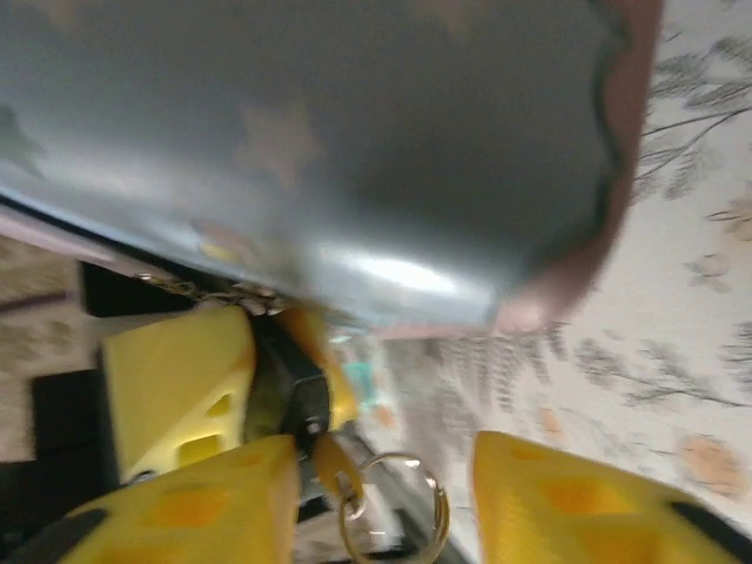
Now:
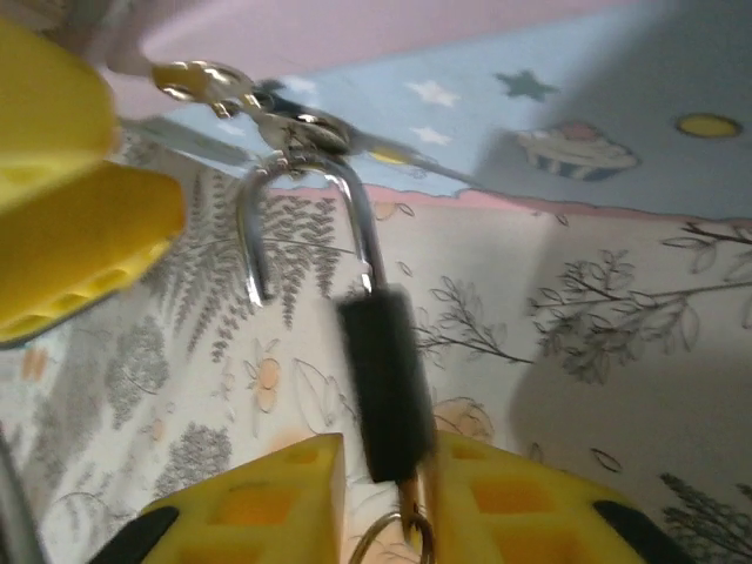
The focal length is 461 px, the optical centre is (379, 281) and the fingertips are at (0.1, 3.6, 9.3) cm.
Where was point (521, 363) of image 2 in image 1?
[740, 407]
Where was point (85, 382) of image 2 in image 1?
[423, 429]
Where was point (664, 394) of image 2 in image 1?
out of view
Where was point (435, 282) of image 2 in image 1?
[638, 344]
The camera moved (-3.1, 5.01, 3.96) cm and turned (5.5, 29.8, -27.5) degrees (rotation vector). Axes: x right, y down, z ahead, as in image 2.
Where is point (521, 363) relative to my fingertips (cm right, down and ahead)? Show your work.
In image 1: (740, 407)
Lens distortion: small
Corrected for the turn = (740, 407) rotated by (-5.5, -29.8, 27.5) degrees = (372, 508)
Parallax in x = 372 - 521 = -149 px
Pixels from centre = 372 - 379 = -7 px
Depth = (focal length · move right - pixels from centre · move ahead) / parallax = (461 · (-3.1) - (-7) · 3.96) / (-149) = (-1429.1 - (-27.72)) / (-149) = -1401.38 / (-149) = 9.4 cm
Right of the camera = (x - centre x) · depth / focal length = (521 - 379) · 9.4 / 461 = 2.9 cm
Down from the camera = (y - centre y) · depth / focal length = (363 - 281) · 9.4 / 461 = 1.7 cm
Offset = (right, down, depth) - fingertips = (2.9, 1.7, 9.4) - (0.1, 3.6, 9.3) = (2.8, -1.9, 0.1) cm
Between the fingers? maybe
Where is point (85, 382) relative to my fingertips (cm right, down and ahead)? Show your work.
In image 1: (423, 429)
Lens distortion: small
Corrected for the turn = (423, 429) rotated by (-5.5, -29.8, 27.5) degrees = (73, 443)
Parallax in y = 443 - 382 = 61 px
Pixels from centre = 443 - 281 = 162 px
Depth = (focal length · move down - pixels from centre · move ahead) / parallax = (461 · 5.01 - 162 · 3.96) / 61 = (2309.61 - 641.52) / 61 = 1668.09 / 61 = 27.3 cm
Right of the camera ≈ -17.7 cm
Down from the camera ≈ 6.1 cm
Offset = (right, down, depth) - fingertips = (-17.7, 6.1, 27.3) - (0.1, 3.6, 9.3) = (-17.8, 2.5, 18.0) cm
Between the fingers? no
